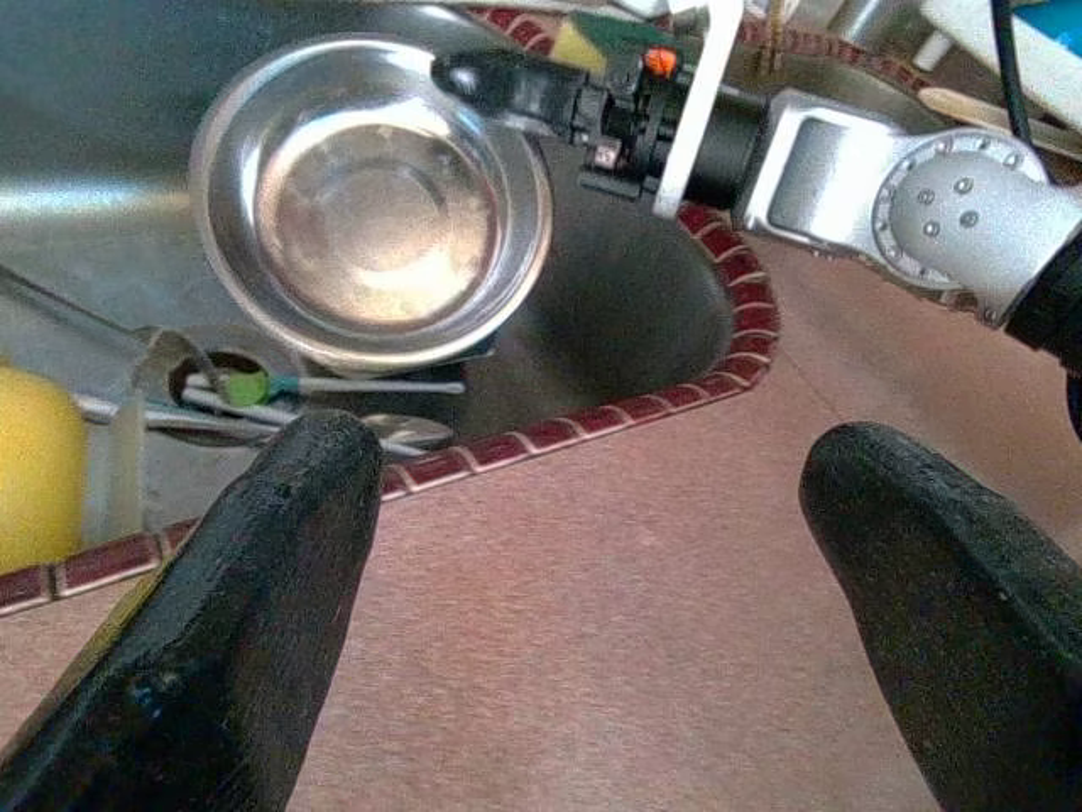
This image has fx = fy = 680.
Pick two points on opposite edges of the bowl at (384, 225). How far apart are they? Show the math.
True span ≈ 14.0 cm
Edges: (230, 86), (495, 325)
Span in the image = √((495 − 230)² + (325 − 86)²) = 357 px
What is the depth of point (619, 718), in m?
0.156
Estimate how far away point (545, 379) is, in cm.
41.3
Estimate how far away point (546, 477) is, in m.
0.192
